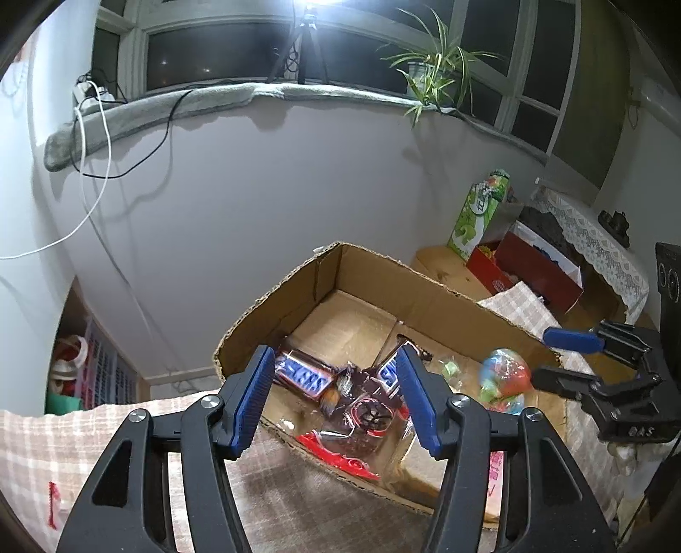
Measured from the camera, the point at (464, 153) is 59.8 centimeters away.
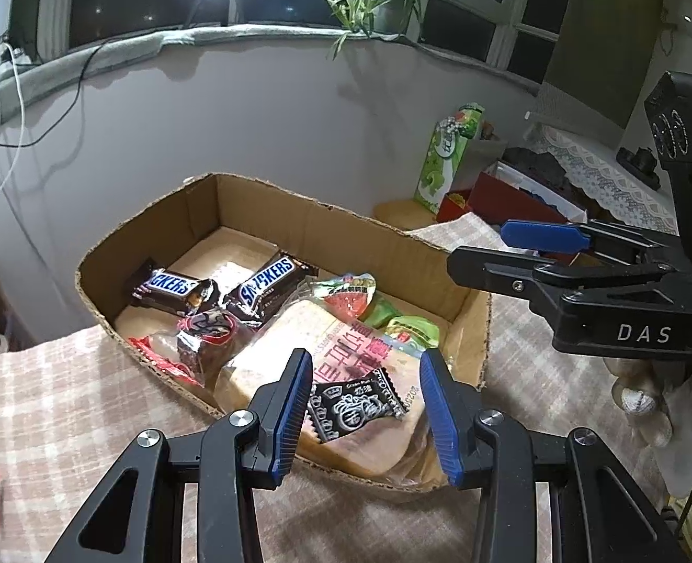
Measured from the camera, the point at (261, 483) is 6.8 centimeters away.
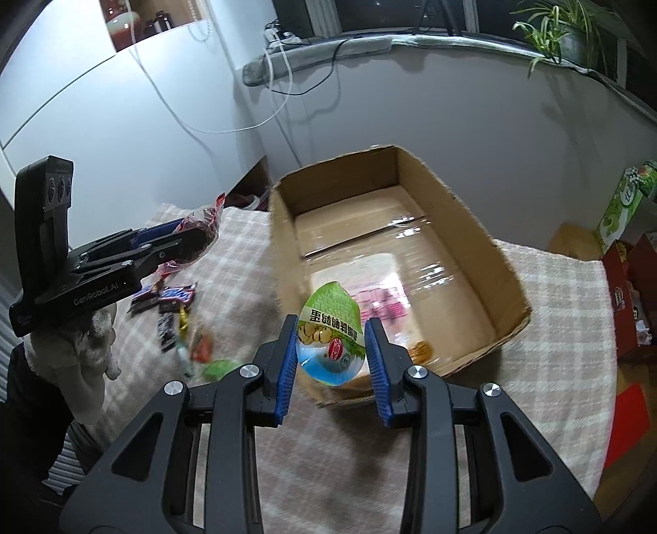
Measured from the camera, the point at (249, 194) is 86.3 centimeters away.
